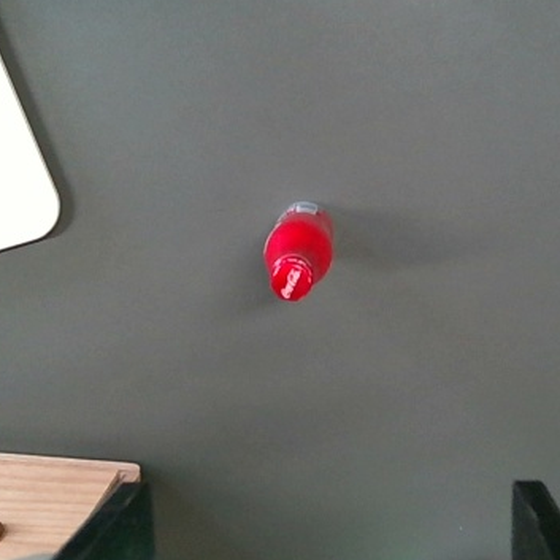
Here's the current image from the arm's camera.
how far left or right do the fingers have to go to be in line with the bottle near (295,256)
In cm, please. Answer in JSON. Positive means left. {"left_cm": 3.9}
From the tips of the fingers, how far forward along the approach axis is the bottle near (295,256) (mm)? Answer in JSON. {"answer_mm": 281}
